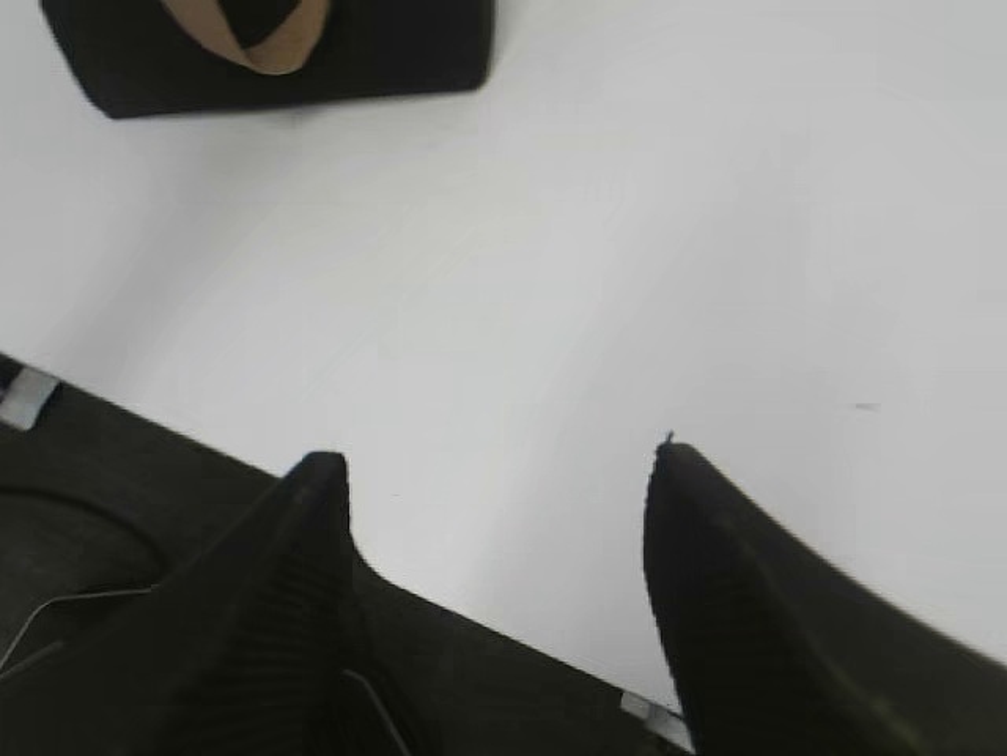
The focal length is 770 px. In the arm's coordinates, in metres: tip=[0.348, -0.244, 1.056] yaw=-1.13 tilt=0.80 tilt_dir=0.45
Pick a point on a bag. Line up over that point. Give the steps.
Bag: at (285, 54)
Spot straight below the gripper: (496, 608)
Error right in the image ≈ -0.116 m
Error up in the image ≈ 0.293 m
Image right, in the arm's axes = (cos(yaw), sin(yaw)) = (cos(-1.13), sin(-1.13)) = (0.427, -0.904)
Image up, in the arm's axes = (-sin(yaw), cos(yaw)) = (0.904, 0.427)
Move = error right × image right + error up × image up = -0.116 × (0.427, -0.904) + 0.293 × (0.904, 0.427) = (0.215, 0.230) m
Target = tip + move = (0.348, -0.244) + (0.215, 0.230) = (0.563, -0.014) m
Length of the move = √(0.215² + 0.230²) = 0.315 m
Already lined up (within 0.02 m)? 0.315 ≥ 0.02, so no
